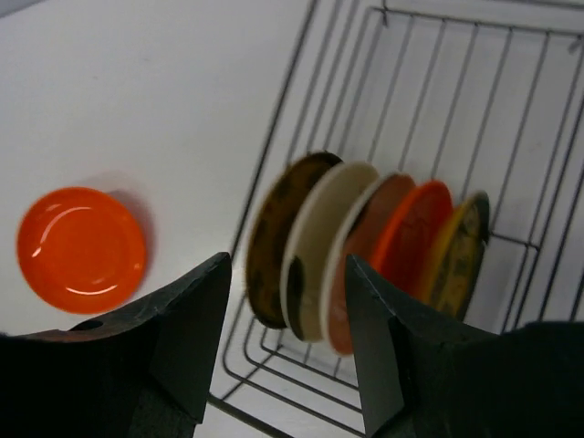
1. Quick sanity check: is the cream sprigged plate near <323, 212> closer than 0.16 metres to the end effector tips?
yes
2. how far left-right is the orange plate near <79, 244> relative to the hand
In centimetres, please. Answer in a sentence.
Lining my fingers up with the orange plate near <79, 244> takes a sideways move of 26.6 centimetres left.
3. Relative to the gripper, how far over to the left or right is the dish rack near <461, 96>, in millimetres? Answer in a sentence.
With respect to the gripper tips, the lateral displacement of the dish rack near <461, 96> is 162 millimetres right.
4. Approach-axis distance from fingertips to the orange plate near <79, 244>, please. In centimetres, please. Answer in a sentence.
Along the gripper's pointing direction, the orange plate near <79, 244> lies ahead of the fingertips by 17.2 centimetres.
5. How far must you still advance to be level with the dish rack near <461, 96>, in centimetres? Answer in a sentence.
Looking down the gripper's axis, the fingertips are behind the dish rack near <461, 96> by 23.4 centimetres.
